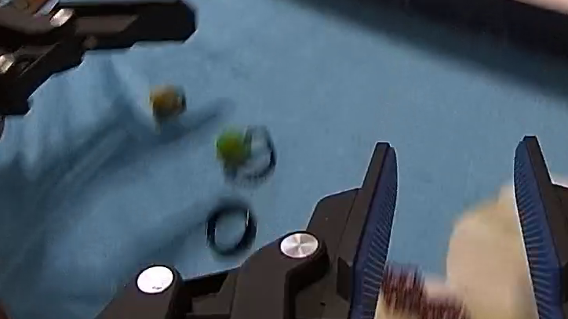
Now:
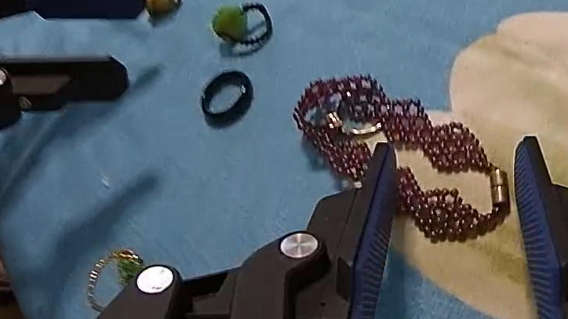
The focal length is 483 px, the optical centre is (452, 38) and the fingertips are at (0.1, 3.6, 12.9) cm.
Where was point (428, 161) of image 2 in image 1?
out of view
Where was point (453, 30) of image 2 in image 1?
[455, 190]
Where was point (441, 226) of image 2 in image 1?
out of view
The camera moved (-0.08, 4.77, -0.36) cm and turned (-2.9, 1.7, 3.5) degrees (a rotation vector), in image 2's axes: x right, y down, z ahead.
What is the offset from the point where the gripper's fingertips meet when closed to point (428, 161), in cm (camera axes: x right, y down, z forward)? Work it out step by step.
In image 1: out of view, so can't triangulate
Depth by eye ≈ 13.7 cm
Right of the camera = (x - centre x) * depth / focal length = (428 - 452) * 13.7 / 483 = -0.7 cm
Down from the camera = (y - centre y) * depth / focal length = (161 - 38) * 13.7 / 483 = 3.5 cm
From the fingertips = (right, down, depth) - fingertips = (-0.7, 3.5, 13.7) - (0.1, 3.6, 12.9) = (-0.8, -0.1, 0.8) cm
Is that point where the fingertips would close? maybe
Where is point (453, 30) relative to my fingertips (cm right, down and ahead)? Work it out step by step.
In image 1: (455, 190)
Lens distortion: small
Without the rotation = (455, 190) rotated by (2.9, -1.7, -3.5) degrees = (449, 164)
Parallax in y = 164 - 30 = 134 px
Pixels from centre = 164 - 38 = 126 px
Depth = (focal length * move down - pixels from centre * move ahead) / parallax = (483 * 4.77 - 126 * (-0.36)) / 134 = (2303.91 - (-45.36)) / 134 = 2349.27 / 134 = 17.5 cm
Right of the camera = (x - centre x) * depth / focal length = (453 - 452) * 17.5 / 483 = 0.0 cm
Down from the camera = (y - centre y) * depth / focal length = (30 - 38) * 17.5 / 483 = -0.3 cm
From the fingertips = (right, down, depth) - fingertips = (0.0, -0.3, 17.5) - (0.1, 3.6, 12.9) = (-0.1, -3.9, 4.6) cm
Is that point where the fingertips would close? no
